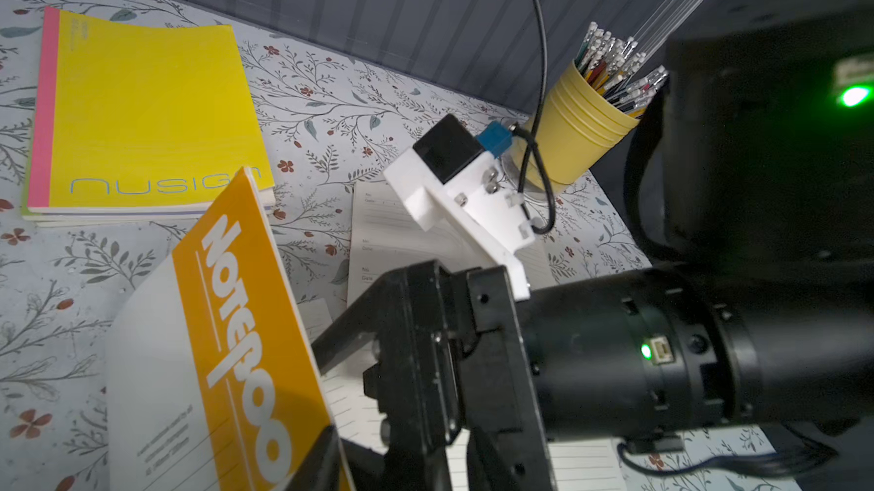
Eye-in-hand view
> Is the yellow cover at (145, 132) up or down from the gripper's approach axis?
up
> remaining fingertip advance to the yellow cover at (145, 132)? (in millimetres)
211 mm
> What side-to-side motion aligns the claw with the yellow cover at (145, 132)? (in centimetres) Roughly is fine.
20 cm left
